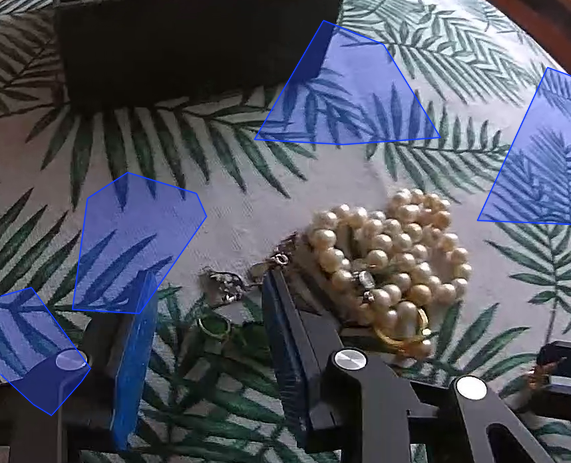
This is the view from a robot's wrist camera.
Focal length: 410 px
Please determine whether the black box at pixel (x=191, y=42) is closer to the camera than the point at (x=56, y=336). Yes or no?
No.
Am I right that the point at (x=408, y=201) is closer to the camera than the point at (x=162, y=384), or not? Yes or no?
No.
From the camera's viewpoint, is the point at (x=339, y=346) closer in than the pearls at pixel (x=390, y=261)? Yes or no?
Yes.
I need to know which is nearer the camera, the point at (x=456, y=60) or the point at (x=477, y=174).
The point at (x=477, y=174).
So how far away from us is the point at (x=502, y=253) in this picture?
Roughly 17.5 centimetres.
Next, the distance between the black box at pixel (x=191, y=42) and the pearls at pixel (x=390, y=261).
Roughly 11.6 centimetres.
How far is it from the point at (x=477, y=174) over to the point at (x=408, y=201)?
Roughly 6.8 centimetres.
